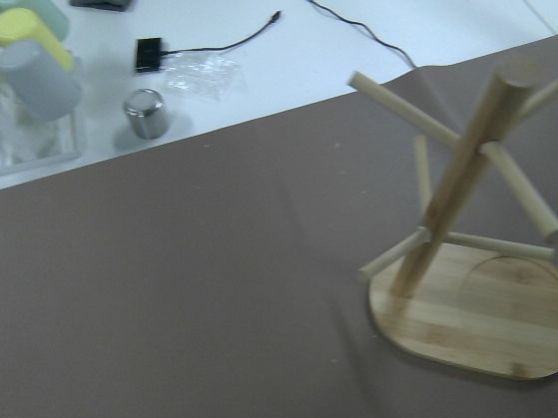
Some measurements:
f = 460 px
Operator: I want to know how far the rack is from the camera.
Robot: Estimated at 31.6 centimeters.
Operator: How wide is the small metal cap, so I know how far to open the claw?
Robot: Something like 5.8 centimeters.
